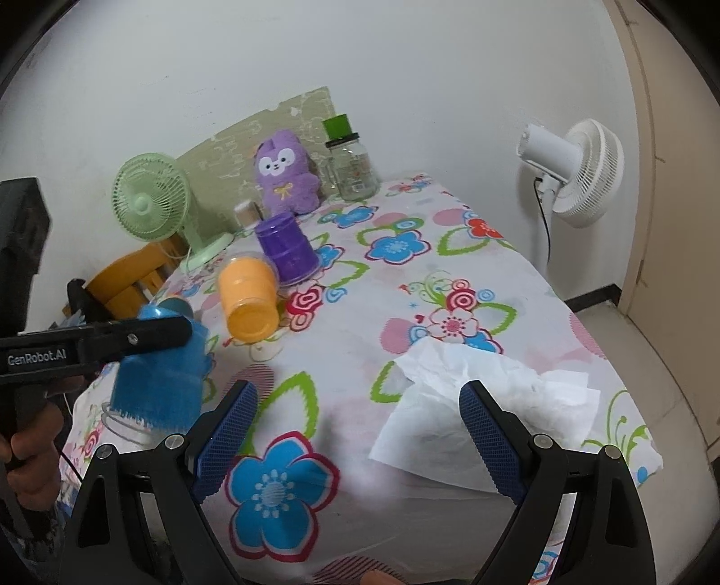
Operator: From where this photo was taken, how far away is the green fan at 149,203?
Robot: Approximately 44.5 cm.
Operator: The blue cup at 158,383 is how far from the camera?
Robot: Approximately 12.4 cm.
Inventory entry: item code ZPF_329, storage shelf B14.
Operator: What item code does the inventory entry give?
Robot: ZPF_329
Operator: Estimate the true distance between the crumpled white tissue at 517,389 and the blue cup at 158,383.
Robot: Approximately 21.0 cm.
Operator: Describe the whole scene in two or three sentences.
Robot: A table with a floral cloth stands against a pale wall, holding several colored cups, a plush toy, a jar with a green lid, a pale green fan and a crumpled white tissue. A white fan stands to the right of the table. Two dark gripper jaws reach in from the bottom, and another gripper held by a hand is at the left with a blue cup.
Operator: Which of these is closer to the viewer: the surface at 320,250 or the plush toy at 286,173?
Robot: The surface at 320,250.
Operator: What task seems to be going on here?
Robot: Handling cups on a table
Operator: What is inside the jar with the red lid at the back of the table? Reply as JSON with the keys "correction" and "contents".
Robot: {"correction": "The jar's lid is green, not red.", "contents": "It looks clear, with no obvious contents."}
